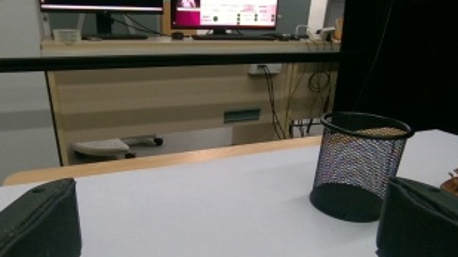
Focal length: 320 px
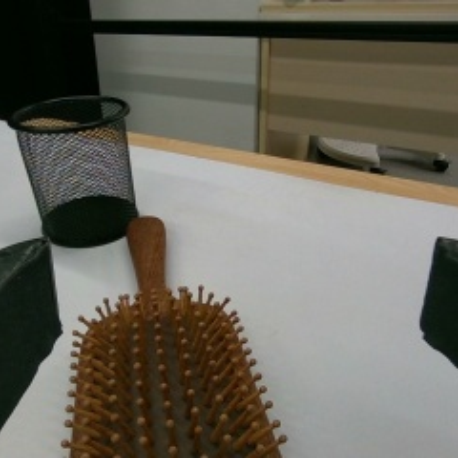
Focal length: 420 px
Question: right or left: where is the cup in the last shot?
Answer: left

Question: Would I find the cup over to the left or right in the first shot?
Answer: right

